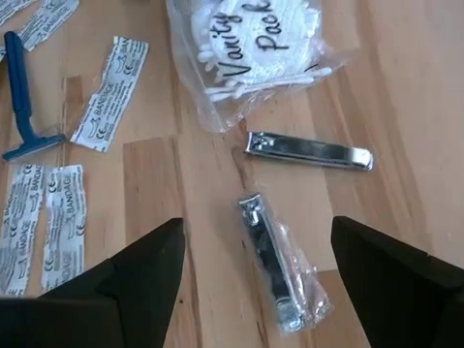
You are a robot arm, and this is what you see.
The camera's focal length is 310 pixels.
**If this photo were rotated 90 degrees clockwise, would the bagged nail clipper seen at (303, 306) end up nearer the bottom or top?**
Bottom

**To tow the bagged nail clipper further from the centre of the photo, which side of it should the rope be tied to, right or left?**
Right

